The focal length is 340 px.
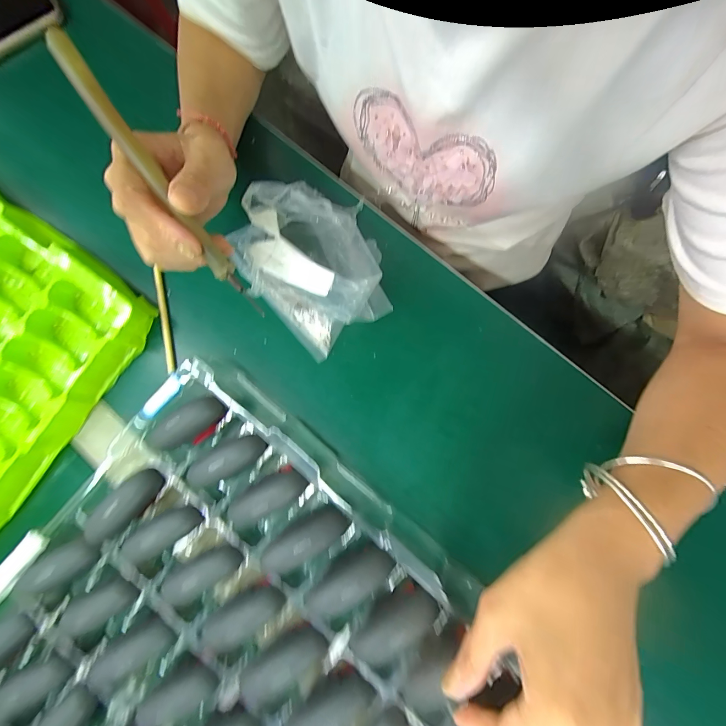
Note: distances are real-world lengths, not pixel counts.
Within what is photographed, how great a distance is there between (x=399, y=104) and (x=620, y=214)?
20.90 inches

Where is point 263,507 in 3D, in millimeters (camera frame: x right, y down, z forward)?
(-72, 104, 247)

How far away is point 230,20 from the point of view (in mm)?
268

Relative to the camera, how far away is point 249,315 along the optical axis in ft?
1.041

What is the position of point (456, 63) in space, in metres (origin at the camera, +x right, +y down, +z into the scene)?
(0.055, -0.175, 0.200)

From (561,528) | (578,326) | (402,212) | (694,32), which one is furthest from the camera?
(578,326)

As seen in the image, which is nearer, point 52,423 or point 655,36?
point 655,36

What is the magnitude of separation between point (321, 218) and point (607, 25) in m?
0.210

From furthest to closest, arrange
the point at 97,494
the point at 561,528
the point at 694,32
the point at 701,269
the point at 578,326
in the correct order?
1. the point at 578,326
2. the point at 97,494
3. the point at 701,269
4. the point at 561,528
5. the point at 694,32

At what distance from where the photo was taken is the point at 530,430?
0.958 feet

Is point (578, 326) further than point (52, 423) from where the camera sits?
Yes

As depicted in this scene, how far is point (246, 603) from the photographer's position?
0.813ft

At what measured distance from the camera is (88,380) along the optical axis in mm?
294

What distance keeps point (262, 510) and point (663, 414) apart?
0.958ft

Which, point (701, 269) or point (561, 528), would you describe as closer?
point (561, 528)

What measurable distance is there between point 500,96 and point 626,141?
0.076 m

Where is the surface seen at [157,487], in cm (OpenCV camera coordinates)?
(-16.0, 9.7, 26.8)

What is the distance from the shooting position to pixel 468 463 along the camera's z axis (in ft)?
0.946

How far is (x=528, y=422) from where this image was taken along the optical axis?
0.961 ft

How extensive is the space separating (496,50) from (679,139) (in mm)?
107

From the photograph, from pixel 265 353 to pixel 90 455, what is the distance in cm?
19.3

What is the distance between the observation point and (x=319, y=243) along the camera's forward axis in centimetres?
30.4

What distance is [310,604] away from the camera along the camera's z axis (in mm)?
245
